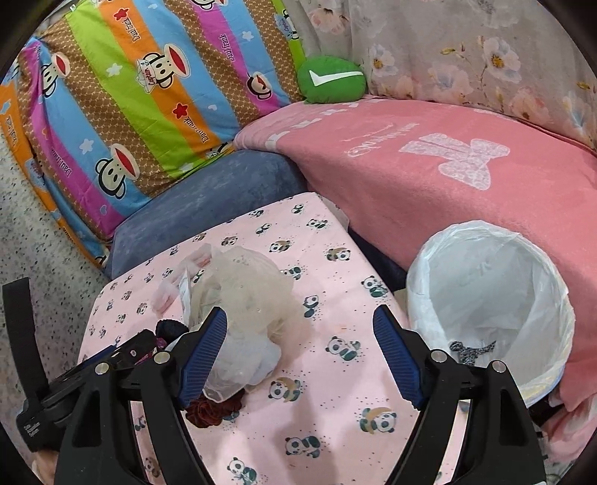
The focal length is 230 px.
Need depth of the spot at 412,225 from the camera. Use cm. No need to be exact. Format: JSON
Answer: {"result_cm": 42}
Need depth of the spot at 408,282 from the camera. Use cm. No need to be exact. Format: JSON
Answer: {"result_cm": 25}
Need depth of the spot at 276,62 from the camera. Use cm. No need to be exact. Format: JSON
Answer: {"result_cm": 86}
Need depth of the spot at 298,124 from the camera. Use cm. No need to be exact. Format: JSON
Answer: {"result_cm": 78}
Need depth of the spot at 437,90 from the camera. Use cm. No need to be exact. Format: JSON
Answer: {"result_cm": 67}
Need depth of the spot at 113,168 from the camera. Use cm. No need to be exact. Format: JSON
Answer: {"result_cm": 66}
